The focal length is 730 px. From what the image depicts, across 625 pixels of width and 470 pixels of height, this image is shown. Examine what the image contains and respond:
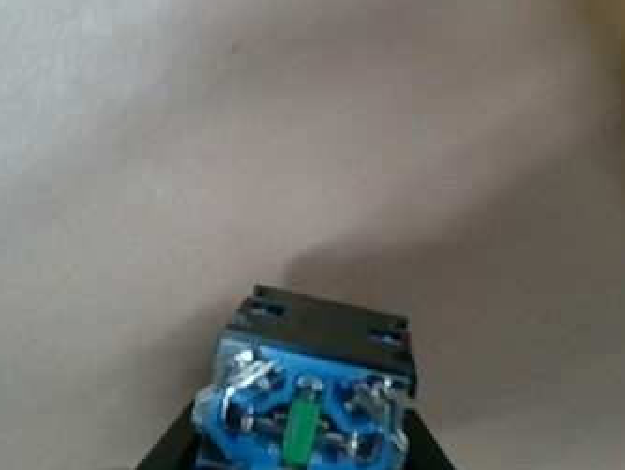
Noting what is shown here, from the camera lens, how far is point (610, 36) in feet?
0.496

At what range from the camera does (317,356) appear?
125mm

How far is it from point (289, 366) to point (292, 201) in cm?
5.0

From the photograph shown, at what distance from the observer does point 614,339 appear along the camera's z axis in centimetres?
17.4

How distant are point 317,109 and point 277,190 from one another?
20 millimetres

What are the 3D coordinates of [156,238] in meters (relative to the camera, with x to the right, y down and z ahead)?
(-0.035, 0.001, 0.168)

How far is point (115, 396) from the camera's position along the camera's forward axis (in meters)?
0.179

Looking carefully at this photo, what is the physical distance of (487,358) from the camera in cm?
17.6

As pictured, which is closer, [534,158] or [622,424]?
[534,158]

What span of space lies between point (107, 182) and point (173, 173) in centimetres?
1.5

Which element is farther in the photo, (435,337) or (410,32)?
(435,337)

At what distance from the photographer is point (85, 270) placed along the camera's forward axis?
17.0 cm

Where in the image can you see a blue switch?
(300,446)

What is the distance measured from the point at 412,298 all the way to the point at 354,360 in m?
0.049

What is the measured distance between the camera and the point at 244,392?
0.126 m

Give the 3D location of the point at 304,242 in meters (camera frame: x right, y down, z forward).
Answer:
(-0.002, 0.002, 0.168)

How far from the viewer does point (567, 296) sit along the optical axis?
17.1 cm

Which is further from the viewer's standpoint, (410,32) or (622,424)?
(622,424)
